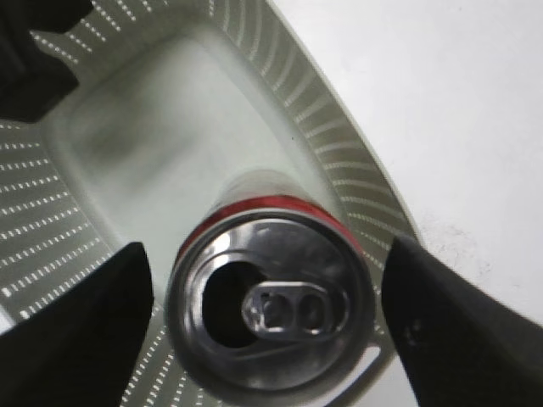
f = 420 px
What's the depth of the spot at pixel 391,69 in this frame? 29.1 centimetres
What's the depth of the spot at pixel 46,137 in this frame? 27.8 centimetres
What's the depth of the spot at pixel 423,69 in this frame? 29.0 centimetres
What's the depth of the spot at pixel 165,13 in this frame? 26.3 centimetres
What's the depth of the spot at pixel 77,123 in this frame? 28.5 centimetres
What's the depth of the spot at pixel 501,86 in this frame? 29.2 centimetres
